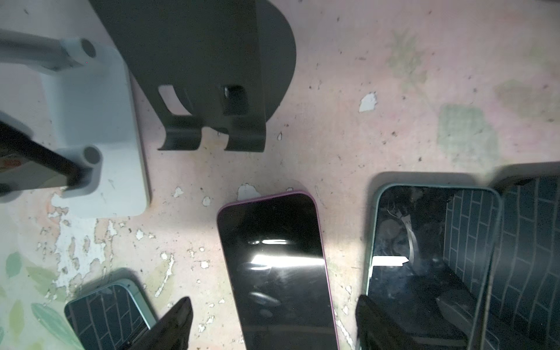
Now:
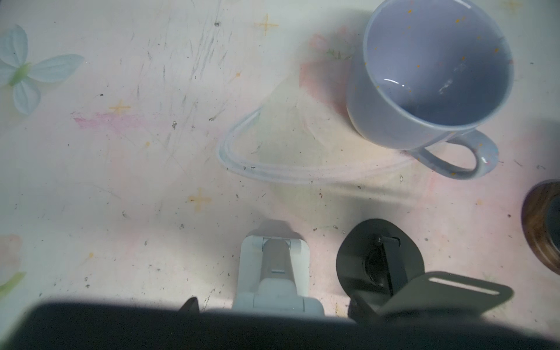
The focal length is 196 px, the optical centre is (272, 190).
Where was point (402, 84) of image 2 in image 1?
out of view
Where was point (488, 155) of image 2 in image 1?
out of view
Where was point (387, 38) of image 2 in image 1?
out of view
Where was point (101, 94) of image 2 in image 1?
out of view
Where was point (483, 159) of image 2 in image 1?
out of view
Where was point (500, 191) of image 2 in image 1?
out of view
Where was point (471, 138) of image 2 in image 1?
out of view
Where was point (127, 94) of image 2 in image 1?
out of view
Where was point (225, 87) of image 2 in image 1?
out of view
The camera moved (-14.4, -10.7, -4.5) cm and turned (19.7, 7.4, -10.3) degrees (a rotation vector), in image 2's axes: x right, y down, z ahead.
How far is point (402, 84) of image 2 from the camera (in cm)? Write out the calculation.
Match in image 1: out of view, so can't triangulate
Depth ≈ 21.5 cm
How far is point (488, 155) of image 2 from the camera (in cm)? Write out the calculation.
Match in image 1: out of view, so can't triangulate
Depth ≈ 14.1 cm
